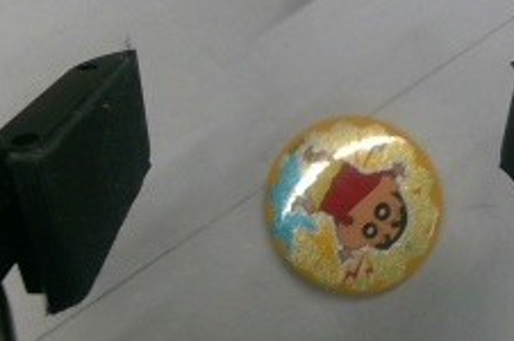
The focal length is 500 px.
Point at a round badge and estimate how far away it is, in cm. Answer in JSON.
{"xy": [351, 180], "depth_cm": 12.3}
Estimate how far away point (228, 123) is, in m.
0.13
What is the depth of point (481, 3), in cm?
13.6
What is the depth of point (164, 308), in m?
0.12
